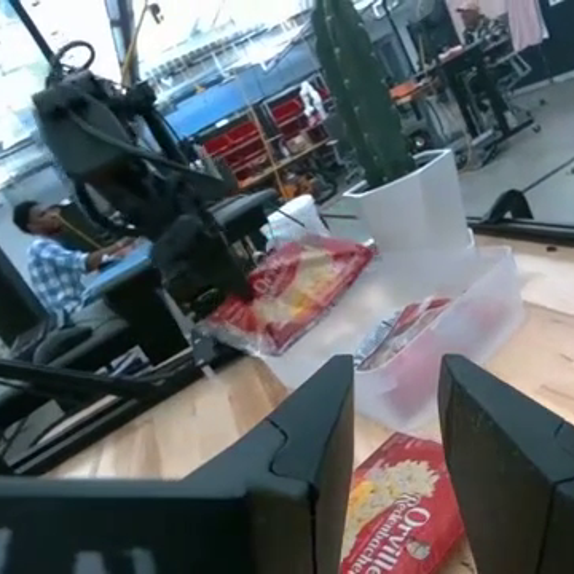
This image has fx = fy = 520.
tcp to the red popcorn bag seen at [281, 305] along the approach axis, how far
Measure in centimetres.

39.1 centimetres.

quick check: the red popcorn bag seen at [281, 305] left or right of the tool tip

Left.

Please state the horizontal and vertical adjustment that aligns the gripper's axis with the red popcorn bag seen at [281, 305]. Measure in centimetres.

Left 8.3 centimetres and down 14.3 centimetres.

